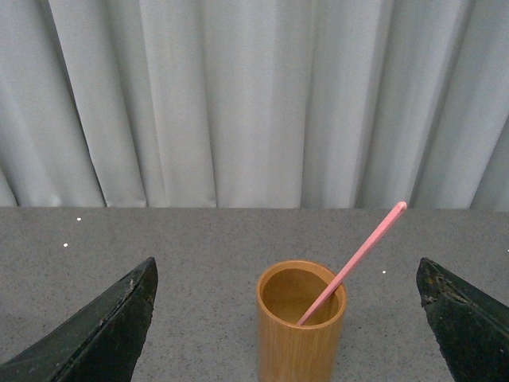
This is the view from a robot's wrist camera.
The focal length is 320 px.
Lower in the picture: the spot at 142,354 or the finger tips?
the spot at 142,354
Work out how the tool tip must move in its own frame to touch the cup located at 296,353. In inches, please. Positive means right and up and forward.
[1.1, -7.1, 3.4]
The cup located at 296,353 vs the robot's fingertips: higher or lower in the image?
lower
